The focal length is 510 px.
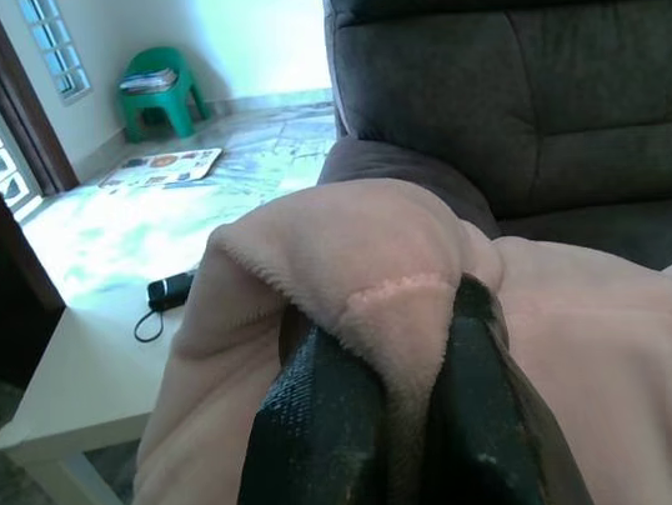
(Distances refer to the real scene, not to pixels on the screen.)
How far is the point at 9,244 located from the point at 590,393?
3.286 ft

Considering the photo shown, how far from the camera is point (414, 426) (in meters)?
0.061

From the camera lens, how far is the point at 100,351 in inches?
32.95

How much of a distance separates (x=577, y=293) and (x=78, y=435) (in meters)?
0.765

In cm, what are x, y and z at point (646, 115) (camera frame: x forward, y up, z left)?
(80.5, 22.1, -50.2)

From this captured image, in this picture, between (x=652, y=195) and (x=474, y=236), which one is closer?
(x=474, y=236)

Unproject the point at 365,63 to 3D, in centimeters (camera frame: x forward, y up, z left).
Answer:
(82.1, 30.6, -4.8)

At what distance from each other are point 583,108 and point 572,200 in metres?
0.148

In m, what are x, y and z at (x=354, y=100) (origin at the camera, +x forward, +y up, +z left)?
(0.850, 0.254, -0.031)

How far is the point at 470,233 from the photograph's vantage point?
113mm

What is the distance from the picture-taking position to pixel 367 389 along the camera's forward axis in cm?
5.8

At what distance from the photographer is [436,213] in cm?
8.7

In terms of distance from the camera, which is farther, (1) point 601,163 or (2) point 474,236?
(1) point 601,163

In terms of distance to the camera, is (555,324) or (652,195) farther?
(652,195)

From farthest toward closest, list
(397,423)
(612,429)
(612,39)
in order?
(612,39) → (612,429) → (397,423)

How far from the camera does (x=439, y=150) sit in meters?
0.828

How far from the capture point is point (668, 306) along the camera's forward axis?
4.14 inches

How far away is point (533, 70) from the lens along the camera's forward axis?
2.604 feet

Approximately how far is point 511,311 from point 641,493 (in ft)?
0.131

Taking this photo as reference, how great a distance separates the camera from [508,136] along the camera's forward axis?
81.3 cm

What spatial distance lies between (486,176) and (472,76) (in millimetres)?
159

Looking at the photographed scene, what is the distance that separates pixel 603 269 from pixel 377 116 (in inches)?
29.21

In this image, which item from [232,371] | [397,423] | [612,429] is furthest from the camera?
[232,371]
